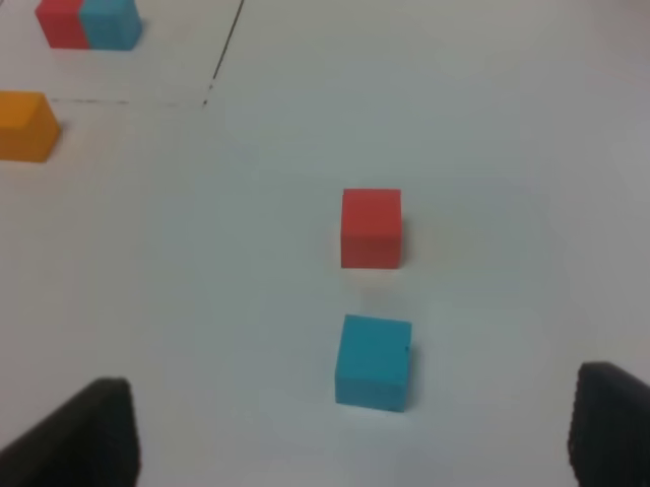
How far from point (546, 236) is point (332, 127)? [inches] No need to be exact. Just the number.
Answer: 8
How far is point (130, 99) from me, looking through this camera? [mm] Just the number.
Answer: 538
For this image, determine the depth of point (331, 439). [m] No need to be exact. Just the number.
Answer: 0.35
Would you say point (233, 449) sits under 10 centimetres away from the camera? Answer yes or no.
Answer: No.
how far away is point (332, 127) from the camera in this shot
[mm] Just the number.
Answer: 510
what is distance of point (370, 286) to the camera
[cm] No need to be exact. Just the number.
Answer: 41
